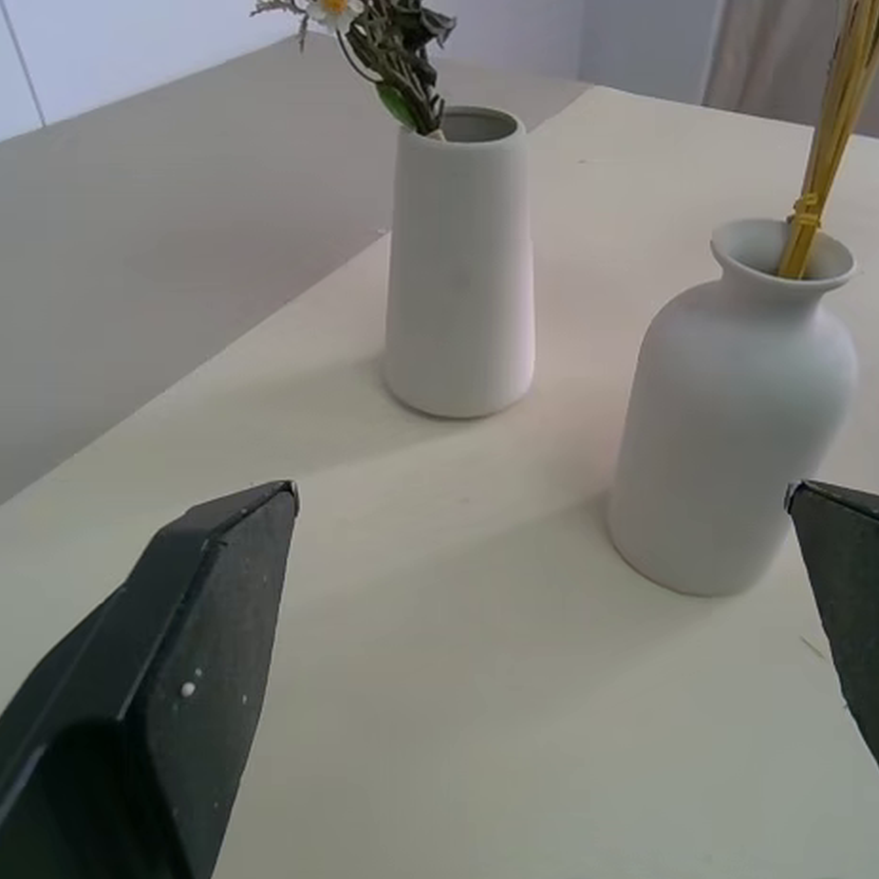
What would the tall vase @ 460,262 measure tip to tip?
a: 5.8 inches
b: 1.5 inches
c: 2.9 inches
a
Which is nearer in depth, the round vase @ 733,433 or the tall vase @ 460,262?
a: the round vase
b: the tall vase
a
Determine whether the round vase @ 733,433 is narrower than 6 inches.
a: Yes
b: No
a
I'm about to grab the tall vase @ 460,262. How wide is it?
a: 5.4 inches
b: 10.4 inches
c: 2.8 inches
c
